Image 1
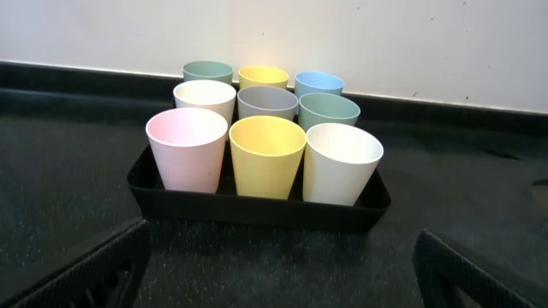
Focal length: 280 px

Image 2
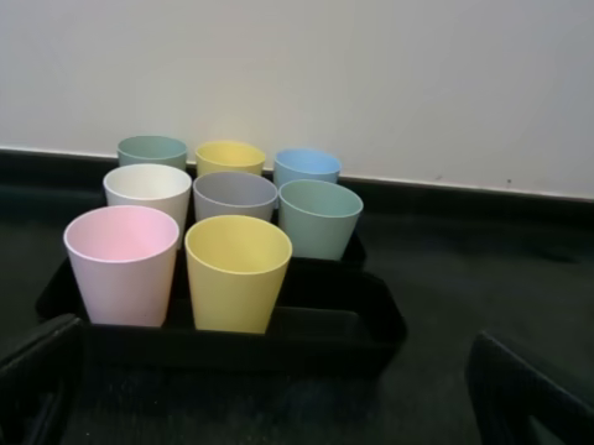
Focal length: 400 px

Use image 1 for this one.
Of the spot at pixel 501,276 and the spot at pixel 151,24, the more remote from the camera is the spot at pixel 151,24.
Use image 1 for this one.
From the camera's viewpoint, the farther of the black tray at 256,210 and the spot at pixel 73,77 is the spot at pixel 73,77.
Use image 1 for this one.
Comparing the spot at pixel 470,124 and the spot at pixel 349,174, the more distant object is the spot at pixel 470,124.
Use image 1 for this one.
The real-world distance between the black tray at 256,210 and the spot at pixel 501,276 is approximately 217 millimetres.
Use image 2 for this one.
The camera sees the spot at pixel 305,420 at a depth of 265 millimetres.
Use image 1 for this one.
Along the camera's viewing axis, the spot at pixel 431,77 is 476 millimetres out.
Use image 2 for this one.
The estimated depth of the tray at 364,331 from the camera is 351 millimetres.
